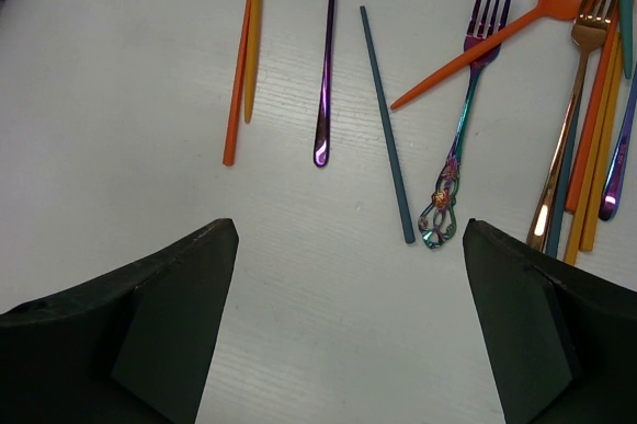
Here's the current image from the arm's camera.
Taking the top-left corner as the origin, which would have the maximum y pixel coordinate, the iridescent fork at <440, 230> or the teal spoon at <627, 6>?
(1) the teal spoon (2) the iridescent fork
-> (2) the iridescent fork
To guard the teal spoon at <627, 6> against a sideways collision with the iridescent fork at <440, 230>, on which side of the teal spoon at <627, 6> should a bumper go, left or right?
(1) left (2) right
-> (1) left
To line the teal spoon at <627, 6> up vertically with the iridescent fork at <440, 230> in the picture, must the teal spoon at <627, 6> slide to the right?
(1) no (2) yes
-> (1) no
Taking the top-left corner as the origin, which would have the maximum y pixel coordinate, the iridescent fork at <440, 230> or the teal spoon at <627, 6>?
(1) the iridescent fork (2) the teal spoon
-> (1) the iridescent fork
